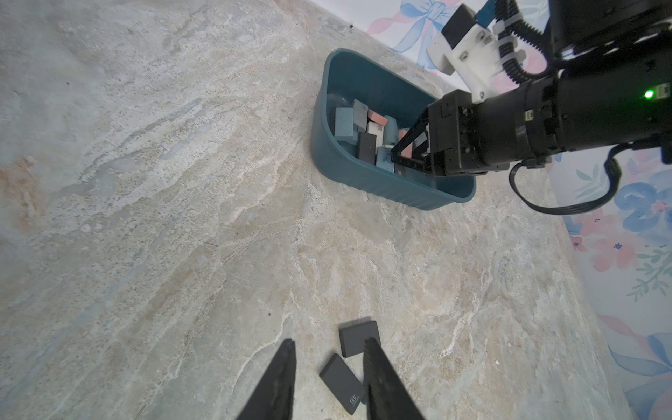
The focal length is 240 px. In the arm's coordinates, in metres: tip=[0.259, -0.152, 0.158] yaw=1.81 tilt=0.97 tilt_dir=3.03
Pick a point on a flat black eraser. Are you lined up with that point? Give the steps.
Flat black eraser: pixel (357, 337)
Spot straight below the gripper: (260, 334)
Offset right in the picture ≈ 0.098 m
Offset up in the picture ≈ -0.005 m
Picture right, in the arm's axes = (cos(yaw), sin(yaw)) = (cos(1.81), sin(1.81)) = (-0.237, 0.972)
Picture up, in the arm's axes = (-sin(yaw), cos(yaw)) = (-0.972, -0.237)
Move = offset right × picture right + offset up × picture up = 0.098 × (-0.237, 0.972) + (-0.005) × (-0.972, -0.237) = (-0.018, 0.096) m
Goal = tip + move = (0.259, -0.152) + (-0.018, 0.096) = (0.241, -0.056) m
Distance to move = √((-0.018)² + 0.096²) = 0.098 m
Lined up (within 0.02 m)? 0.098 ≥ 0.02, so no
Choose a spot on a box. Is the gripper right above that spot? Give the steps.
Box: pixel (364, 175)
Spot straight below the gripper: (260, 334)
Offset right in the picture ≈ 0.088 m
Offset up in the picture ≈ 0.153 m
Picture right, in the arm's axes = (cos(yaw), sin(yaw)) = (cos(1.81), sin(1.81)) = (-0.237, 0.972)
Picture up, in the arm's axes = (-sin(yaw), cos(yaw)) = (-0.972, -0.237)
Move = offset right × picture right + offset up × picture up = 0.088 × (-0.237, 0.972) + 0.153 × (-0.972, -0.237) = (-0.170, 0.049) m
Goal = tip + move = (0.259, -0.152) + (-0.170, 0.049) = (0.089, -0.103) m
Distance to move = √((-0.170)² + 0.049²) = 0.177 m
Lined up (within 0.02 m)? 0.177 ≥ 0.02, so no
